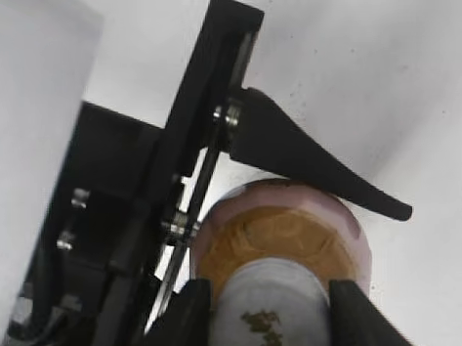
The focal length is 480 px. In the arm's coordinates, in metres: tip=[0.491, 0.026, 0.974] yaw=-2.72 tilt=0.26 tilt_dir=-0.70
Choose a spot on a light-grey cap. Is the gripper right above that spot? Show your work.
Light-grey cap: pixel (267, 329)
Going straight down, the gripper lands at: (272, 316)
Error right in the image: about 0.001 m
Error up in the image: about 0.004 m
Image right, in the arm's axes = (cos(yaw), sin(yaw)) = (cos(-2.72), sin(-2.72)) = (-0.912, -0.409)
Image up, in the arm's axes = (-sin(yaw), cos(yaw)) = (0.409, -0.912)
Move = error right * image right + error up * image up = 0.001 * (-0.912, -0.409) + 0.004 * (0.409, -0.912) = (0.001, -0.004) m
Target = tip + move = (0.491, 0.026) + (0.001, -0.004) = (0.492, 0.022) m
Length of the move = sqrt(0.001^2 + (-0.004)^2) = 0.004 m
Lined up (within 0.02 m)? 0.004 < 0.02, so yes
